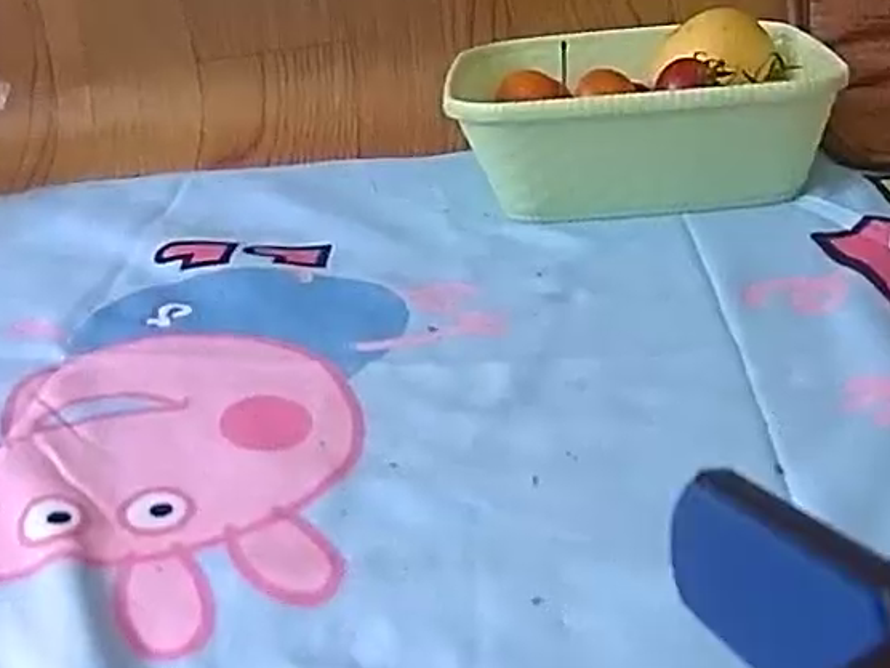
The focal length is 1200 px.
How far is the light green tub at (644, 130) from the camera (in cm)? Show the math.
Physical size ≈ 15.4 cm
Opposite edges: (461, 134), (832, 108)
Apparent size = √((832 - 461)² + (134 - 108)²) = 372 px
Depth = focal length · physical size / apparent size = 1200 · 15.4 / 372 = 49.7 cm
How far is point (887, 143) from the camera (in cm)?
49.1
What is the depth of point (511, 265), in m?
0.455
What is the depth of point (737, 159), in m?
0.462
